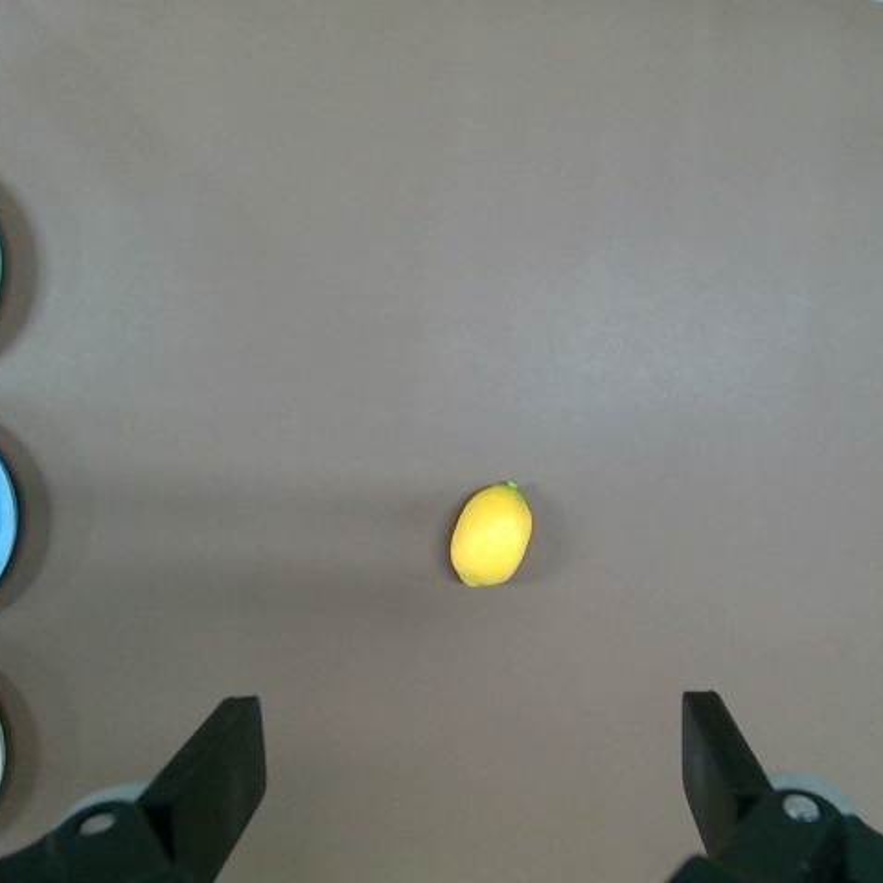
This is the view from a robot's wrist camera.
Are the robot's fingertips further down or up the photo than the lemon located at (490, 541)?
Down.
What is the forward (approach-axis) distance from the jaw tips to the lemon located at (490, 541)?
Roughly 15.9 in.
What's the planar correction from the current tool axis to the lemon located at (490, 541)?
0.4 in left and 2.6 in down.
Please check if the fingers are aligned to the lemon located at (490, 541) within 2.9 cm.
Nope.
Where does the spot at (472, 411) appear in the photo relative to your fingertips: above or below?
Above.
